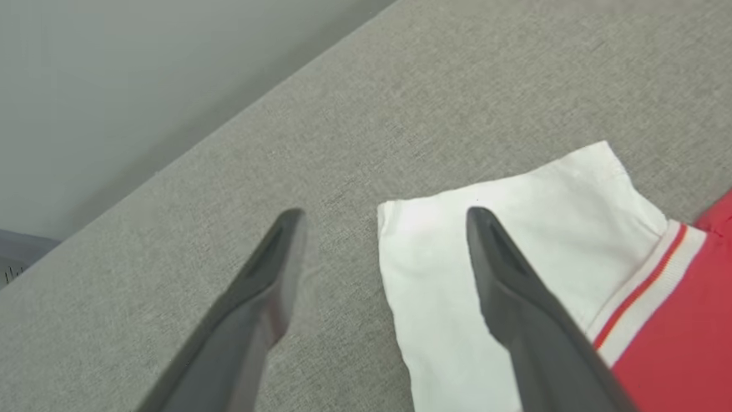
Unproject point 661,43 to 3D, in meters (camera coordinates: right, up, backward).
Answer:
(0.167, 0.092, -0.221)

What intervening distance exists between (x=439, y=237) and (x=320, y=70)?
0.504 ft

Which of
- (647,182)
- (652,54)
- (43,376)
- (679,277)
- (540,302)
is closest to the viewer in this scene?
(540,302)

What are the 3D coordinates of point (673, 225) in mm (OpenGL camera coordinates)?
(132, -8, -170)

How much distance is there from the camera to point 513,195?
8.07 inches

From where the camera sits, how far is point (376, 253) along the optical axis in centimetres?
22.1

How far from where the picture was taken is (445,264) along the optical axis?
0.671 ft

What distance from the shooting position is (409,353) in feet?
0.644

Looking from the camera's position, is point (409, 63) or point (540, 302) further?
point (409, 63)

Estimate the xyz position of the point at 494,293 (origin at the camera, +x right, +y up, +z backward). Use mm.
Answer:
(26, -18, -83)

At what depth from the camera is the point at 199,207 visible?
26.5cm

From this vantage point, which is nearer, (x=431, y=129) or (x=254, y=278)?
(x=254, y=278)

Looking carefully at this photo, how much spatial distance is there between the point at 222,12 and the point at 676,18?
1.318 ft

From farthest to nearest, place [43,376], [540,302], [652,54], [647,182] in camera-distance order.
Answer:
1. [43,376]
2. [652,54]
3. [647,182]
4. [540,302]

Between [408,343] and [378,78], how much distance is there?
0.165 m

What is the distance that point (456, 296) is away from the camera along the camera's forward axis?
198mm

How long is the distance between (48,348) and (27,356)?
0.059ft

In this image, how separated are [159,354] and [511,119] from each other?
0.241 m

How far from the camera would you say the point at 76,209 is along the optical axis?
573 millimetres

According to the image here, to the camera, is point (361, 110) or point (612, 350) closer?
point (612, 350)

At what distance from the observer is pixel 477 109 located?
0.772 ft

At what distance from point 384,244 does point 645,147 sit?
0.144 meters

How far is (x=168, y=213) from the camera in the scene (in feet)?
0.893
